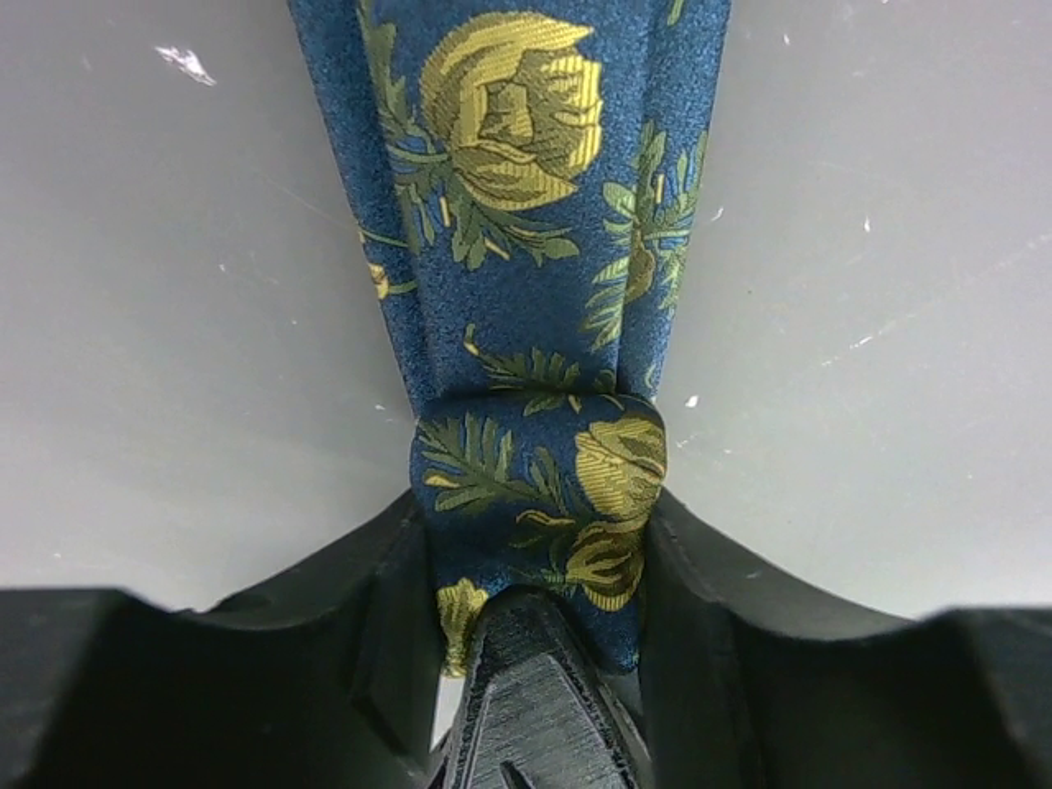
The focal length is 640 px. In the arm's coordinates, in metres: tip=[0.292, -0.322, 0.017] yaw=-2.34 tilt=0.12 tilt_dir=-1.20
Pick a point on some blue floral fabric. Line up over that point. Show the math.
Blue floral fabric: at (520, 140)
Where the gripper would land: (538, 478)
Offset right in the picture ≈ -0.002 m
Offset up in the picture ≈ 0.084 m
Picture right, in the arm's axes = (cos(yaw), sin(yaw)) = (cos(-2.34), sin(-2.34)) = (-0.696, -0.718)
Picture up, in the arm's axes = (-sin(yaw), cos(yaw)) = (0.718, -0.696)
Move = offset right × picture right + offset up × picture up = -0.002 × (-0.696, -0.718) + 0.084 × (0.718, -0.696) = (0.062, -0.057) m
Target = tip + move = (0.292, -0.322) + (0.062, -0.057) = (0.354, -0.379) m
Distance to move = √(0.062² + (-0.057)²) = 0.084 m
Lined up before moving (within 0.02 m)? 0.084 ≥ 0.02, so no
